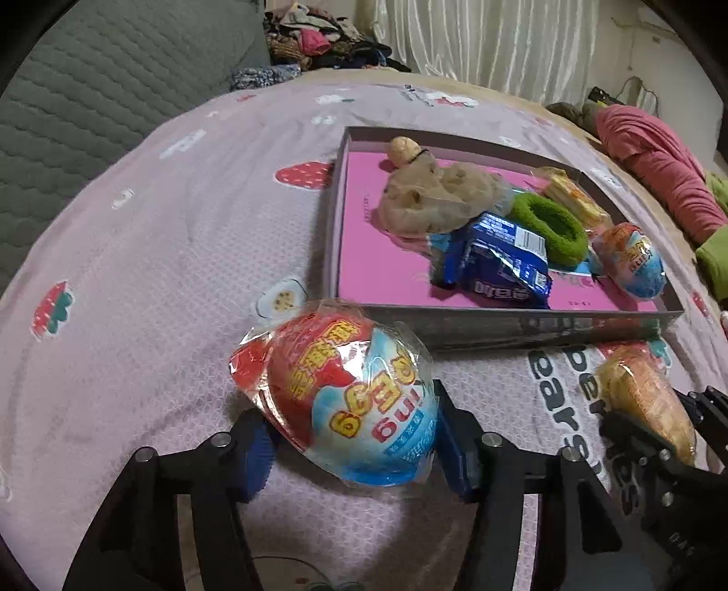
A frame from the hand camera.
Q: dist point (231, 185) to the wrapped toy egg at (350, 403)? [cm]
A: about 22.9 centimeters
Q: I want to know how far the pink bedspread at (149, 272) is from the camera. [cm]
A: about 15.0 centimeters
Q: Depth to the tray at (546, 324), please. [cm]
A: about 11.9 centimeters
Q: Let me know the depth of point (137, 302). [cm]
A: about 13.5 centimeters
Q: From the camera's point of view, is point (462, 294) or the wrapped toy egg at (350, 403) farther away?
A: point (462, 294)
